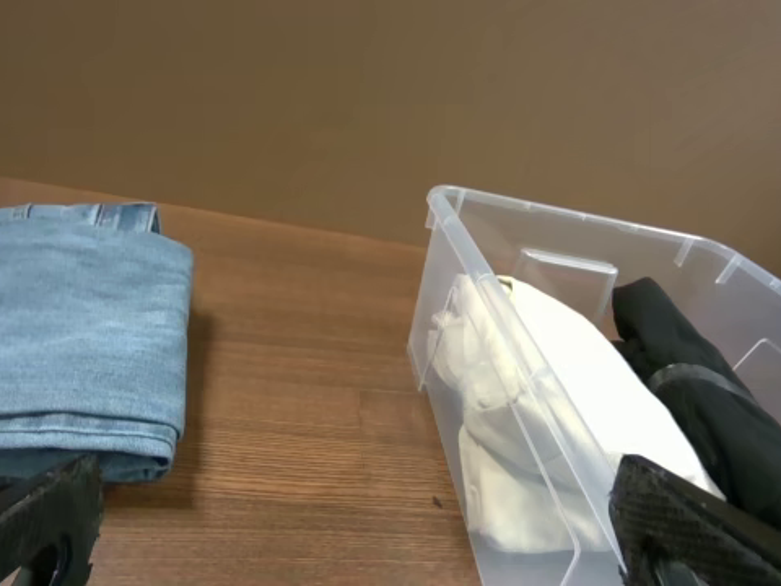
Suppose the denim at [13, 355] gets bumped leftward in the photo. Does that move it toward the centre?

no

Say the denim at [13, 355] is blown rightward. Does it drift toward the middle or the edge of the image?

the middle

